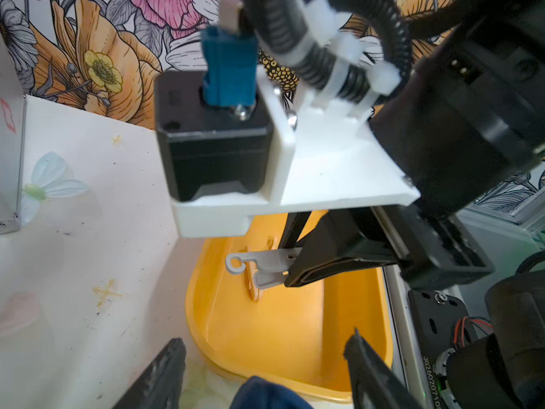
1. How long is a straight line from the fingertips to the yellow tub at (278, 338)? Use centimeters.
Approximately 17.3 cm.
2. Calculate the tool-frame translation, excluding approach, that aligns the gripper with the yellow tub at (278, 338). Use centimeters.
Right 0.9 cm; down 13.4 cm.
